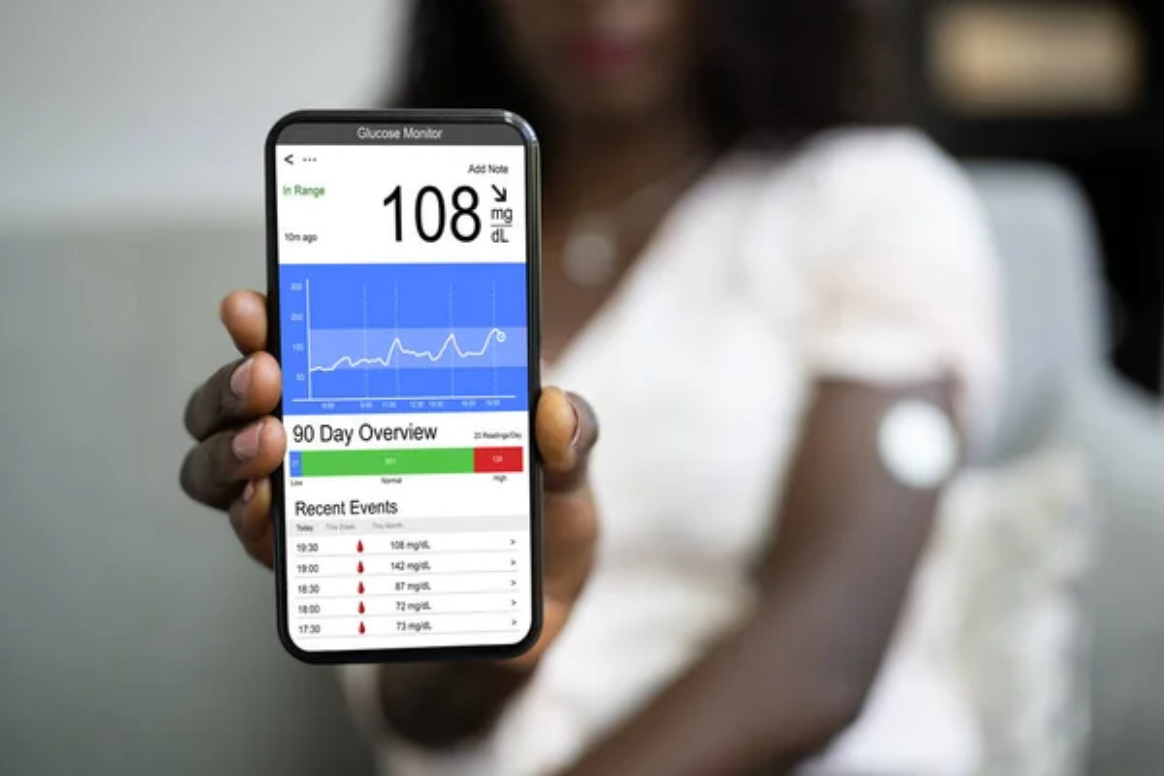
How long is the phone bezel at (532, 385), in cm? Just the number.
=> 15.0
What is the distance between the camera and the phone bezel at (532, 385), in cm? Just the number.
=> 53.0
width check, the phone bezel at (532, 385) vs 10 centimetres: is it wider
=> No.
